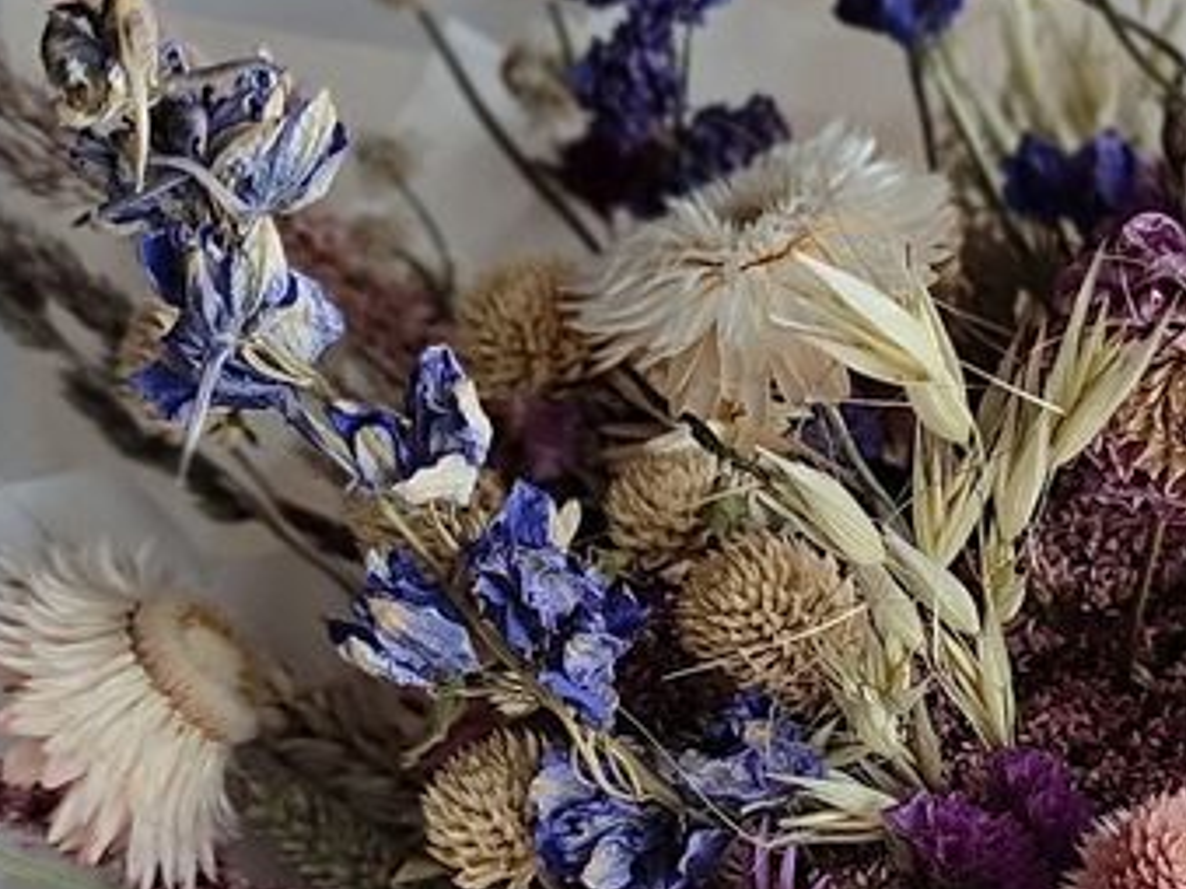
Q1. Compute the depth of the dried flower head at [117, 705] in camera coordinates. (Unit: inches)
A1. I'd estimate 18.2 in.

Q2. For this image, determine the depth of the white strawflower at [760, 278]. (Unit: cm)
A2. Close to 43.4 cm.

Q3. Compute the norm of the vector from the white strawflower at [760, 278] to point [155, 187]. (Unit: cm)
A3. That's roughly 8.1 cm.

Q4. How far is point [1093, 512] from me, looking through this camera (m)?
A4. Point [1093, 512] sits about 0.453 m away.

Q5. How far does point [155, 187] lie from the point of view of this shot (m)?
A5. Somewhere near 0.383 m.

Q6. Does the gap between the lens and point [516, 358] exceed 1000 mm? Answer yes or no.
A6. no

